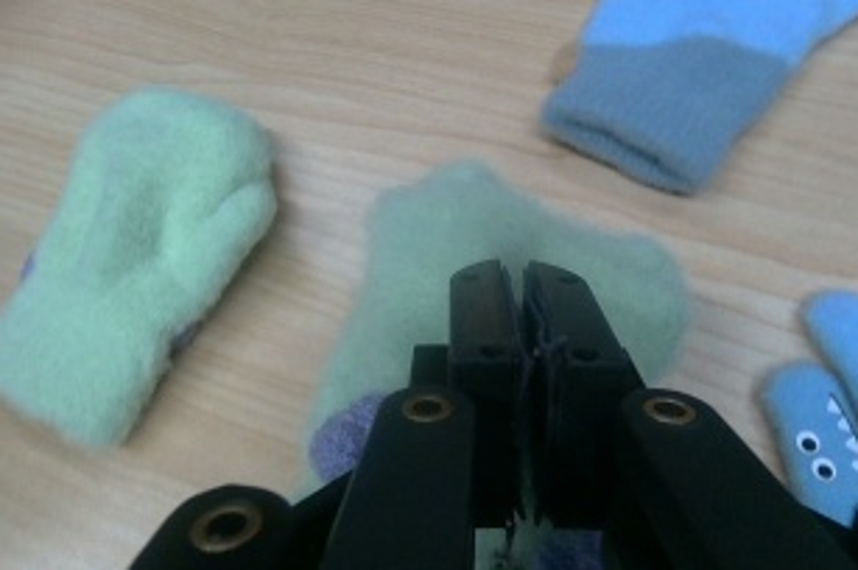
Q1. Determine whether the grey-blue cuff at <652, 107> is wider than 8.4 centimeters. Answer yes or no.
A1. No

Q2. Between the green mitten at <166, 208> and the grey-blue cuff at <652, 107>, what's the distance?
A2. 15.3 centimeters

Q3. What's the real length of the green mitten at <166, 208>, longest dimension?
A3. 10.8 centimeters

